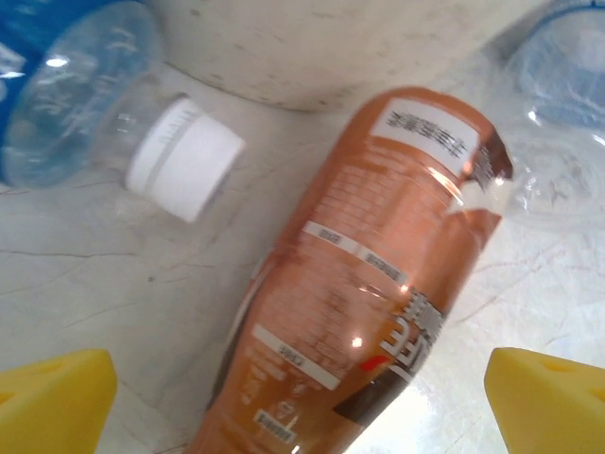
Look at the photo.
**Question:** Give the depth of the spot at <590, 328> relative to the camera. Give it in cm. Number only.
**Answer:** 18.3

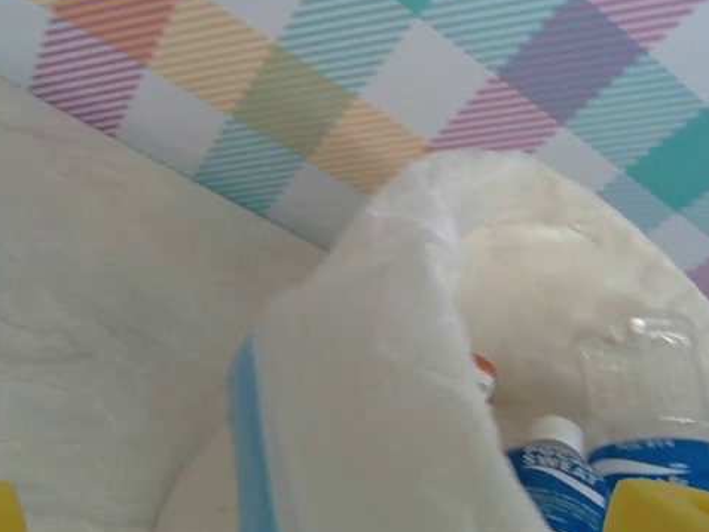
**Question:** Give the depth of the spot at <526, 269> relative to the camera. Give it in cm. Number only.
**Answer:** 37.6

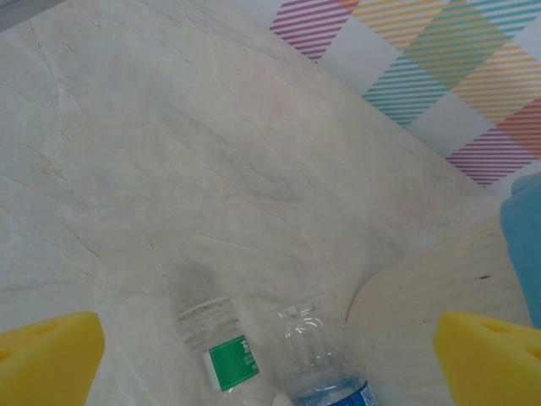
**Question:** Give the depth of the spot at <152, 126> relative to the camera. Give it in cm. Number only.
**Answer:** 32.5

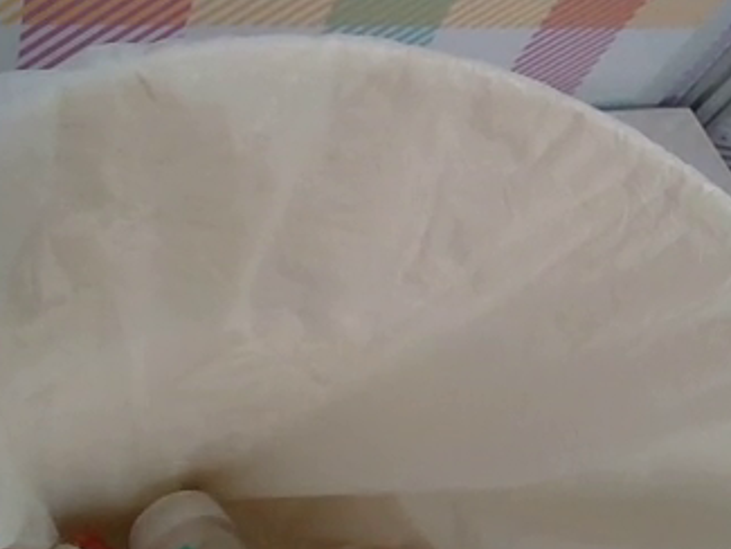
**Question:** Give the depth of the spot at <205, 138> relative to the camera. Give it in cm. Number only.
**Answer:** 19.9

